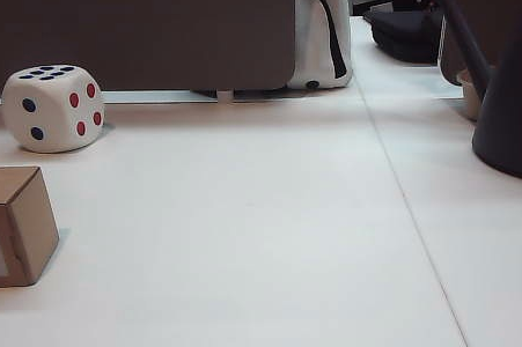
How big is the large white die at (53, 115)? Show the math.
True size ≈ 10.2 cm
Endpoints: (53, 65), (53, 152)
Apparent size = 152 − 65 = 87 px
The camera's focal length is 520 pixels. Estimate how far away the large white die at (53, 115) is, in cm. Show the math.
Distance = focal length × true size ÷ apparent size = 520 × 10.2 ÷ 87 = 61.0 cm
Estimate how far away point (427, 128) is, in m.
0.655
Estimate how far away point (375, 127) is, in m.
0.662
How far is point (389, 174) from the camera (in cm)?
54.3
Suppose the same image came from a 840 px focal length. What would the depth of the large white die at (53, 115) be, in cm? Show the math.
Distance = focal length × true size ÷ apparent size = 840 × 10.2 ÷ 87 = 98.5 cm
